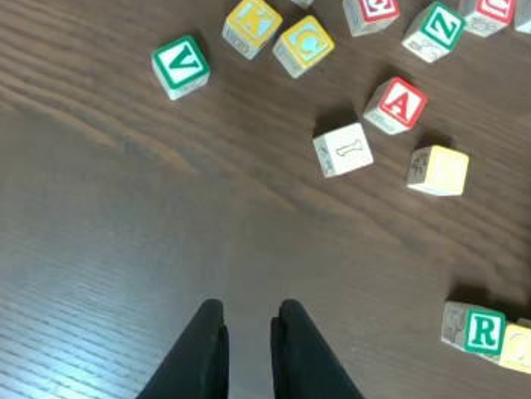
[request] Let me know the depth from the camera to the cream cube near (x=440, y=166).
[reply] Roughly 35.5 cm.
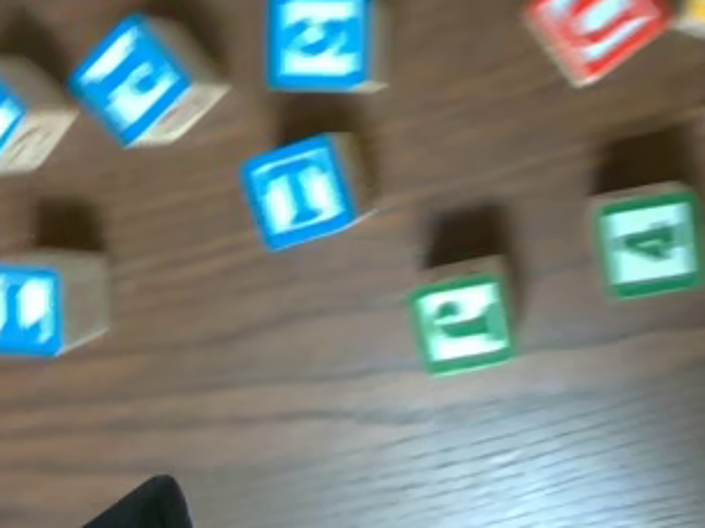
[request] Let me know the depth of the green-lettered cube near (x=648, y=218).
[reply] Roughly 22.9 cm.
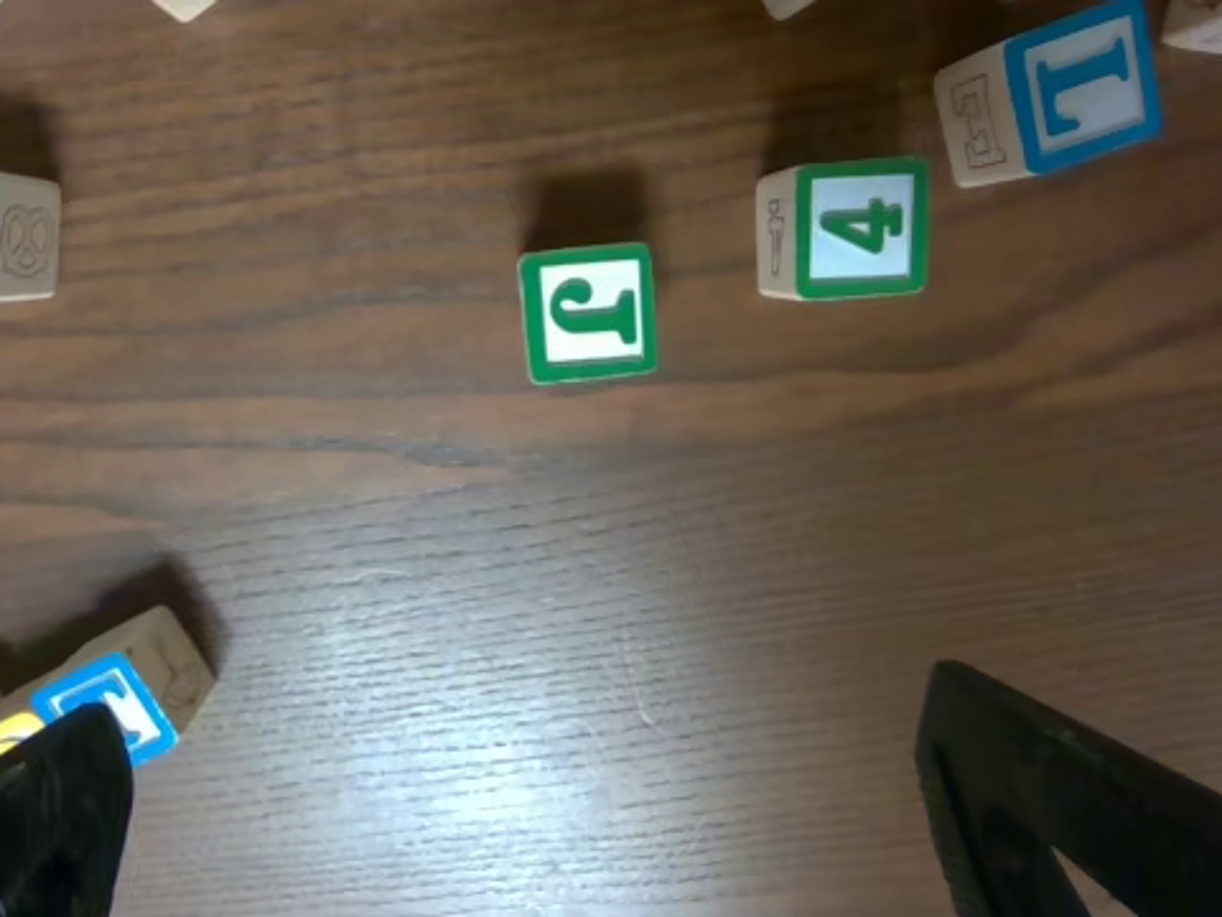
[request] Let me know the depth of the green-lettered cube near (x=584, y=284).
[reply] Roughly 19.0 cm.
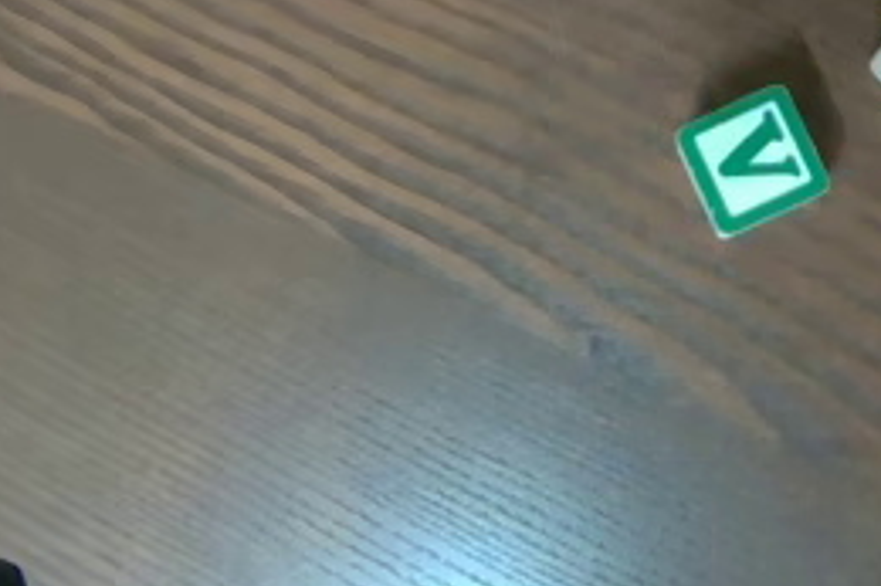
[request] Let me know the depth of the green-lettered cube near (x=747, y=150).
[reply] Roughly 28.0 cm.
